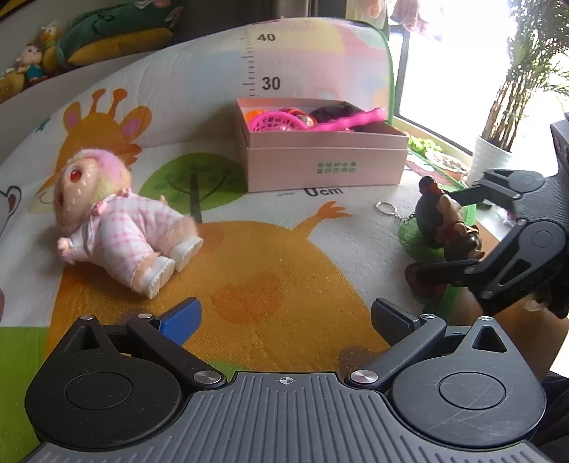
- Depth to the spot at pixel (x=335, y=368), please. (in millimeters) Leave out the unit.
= 143
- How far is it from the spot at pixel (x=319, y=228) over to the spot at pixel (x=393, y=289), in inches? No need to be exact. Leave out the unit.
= 4
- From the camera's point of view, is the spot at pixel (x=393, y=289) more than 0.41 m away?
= nope
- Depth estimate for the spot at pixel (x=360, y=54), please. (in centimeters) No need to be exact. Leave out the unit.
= 42
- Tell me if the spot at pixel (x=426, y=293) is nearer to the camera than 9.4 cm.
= nope
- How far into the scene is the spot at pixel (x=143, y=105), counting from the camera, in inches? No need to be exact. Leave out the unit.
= 14
